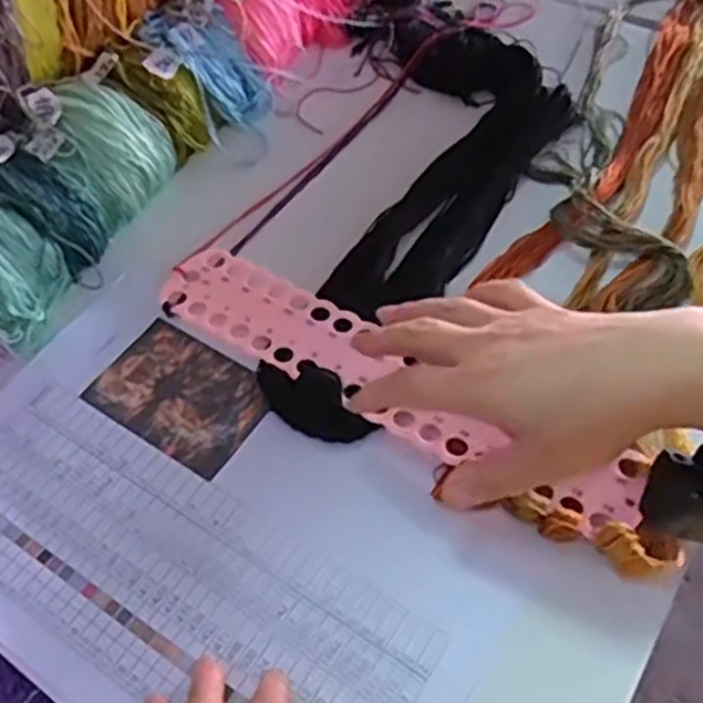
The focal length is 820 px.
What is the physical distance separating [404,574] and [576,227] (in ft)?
0.791

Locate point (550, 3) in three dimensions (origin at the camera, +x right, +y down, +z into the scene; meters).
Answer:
(0.162, -0.283, 0.674)

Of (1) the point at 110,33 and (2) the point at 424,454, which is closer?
(2) the point at 424,454

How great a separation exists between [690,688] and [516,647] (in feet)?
3.424

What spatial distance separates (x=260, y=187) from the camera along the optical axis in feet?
1.863

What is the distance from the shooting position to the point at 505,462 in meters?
0.376

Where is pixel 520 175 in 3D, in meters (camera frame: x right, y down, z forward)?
(0.114, -0.118, 0.557)

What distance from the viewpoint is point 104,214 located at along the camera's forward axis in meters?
0.500

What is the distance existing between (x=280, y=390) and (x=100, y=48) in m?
0.264

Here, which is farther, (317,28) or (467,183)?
(317,28)

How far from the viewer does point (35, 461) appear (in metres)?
0.438

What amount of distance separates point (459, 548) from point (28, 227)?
11.60 inches

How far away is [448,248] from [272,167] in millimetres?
139

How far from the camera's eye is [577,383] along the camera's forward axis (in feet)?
1.142

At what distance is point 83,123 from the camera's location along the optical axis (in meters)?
0.493

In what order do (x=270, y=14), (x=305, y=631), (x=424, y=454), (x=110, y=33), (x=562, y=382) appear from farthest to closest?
(x=270, y=14)
(x=110, y=33)
(x=424, y=454)
(x=305, y=631)
(x=562, y=382)

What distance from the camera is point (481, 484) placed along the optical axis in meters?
0.380

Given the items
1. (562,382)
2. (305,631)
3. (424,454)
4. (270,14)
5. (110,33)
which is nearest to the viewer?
(562,382)

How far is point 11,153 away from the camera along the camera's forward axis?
47.4 centimetres

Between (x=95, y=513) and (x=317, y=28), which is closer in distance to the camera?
(x=95, y=513)

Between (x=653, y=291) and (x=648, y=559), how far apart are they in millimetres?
173

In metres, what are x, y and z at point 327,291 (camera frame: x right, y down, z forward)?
(-0.015, -0.036, 0.495)

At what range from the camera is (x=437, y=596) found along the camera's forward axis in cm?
39.8
